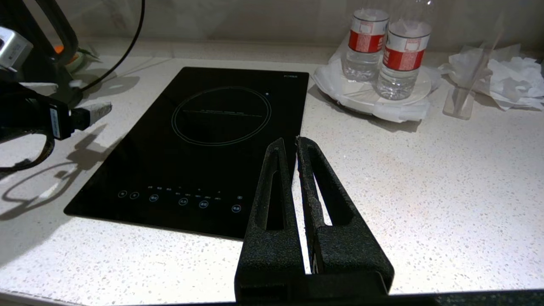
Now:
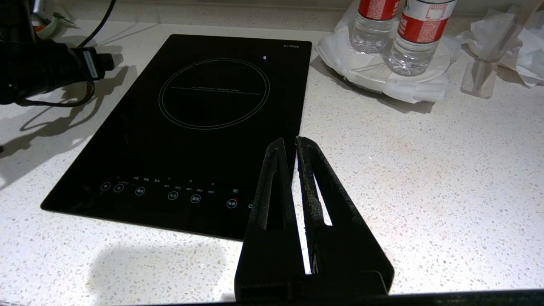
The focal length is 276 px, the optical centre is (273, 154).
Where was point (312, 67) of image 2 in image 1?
[309, 94]
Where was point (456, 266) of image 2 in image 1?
[441, 263]
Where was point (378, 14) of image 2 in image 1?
[366, 47]
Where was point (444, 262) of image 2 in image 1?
[430, 259]
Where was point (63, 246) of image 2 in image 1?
[82, 246]
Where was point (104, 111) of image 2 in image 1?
[123, 130]
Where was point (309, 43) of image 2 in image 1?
[306, 74]
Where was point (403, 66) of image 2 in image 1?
[390, 92]
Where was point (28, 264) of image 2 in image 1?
[50, 261]
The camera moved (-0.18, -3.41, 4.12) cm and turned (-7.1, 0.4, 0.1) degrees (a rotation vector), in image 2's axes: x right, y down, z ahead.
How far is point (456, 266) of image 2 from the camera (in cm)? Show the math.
Same point in image 1: (441, 263)
Lens distortion: small
Without the rotation = (441, 263) rotated by (7.1, -0.4, -0.1) degrees = (432, 224)
Disparity in y = 224 - 266 = -42 px
Pixels from centre = 224 - 154 = 70 px
Depth = (focal length × move down - pixels from centre × move ahead) / disparity = (276 × (-3.41) - 70 × 4.12) / (-42) = (-941.16 - 288.4) / (-42) = -1229.56 / (-42) = 29.3 cm
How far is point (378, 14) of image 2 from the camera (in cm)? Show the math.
Same point in image 1: (366, 47)
Lens distortion: small
Without the rotation = (366, 47) rotated by (7.1, -0.4, -0.1) degrees = (369, 6)
Disparity in x = 369 - 378 = -9 px, too small to triangulate
Estimated depth ≈ 43.3 cm
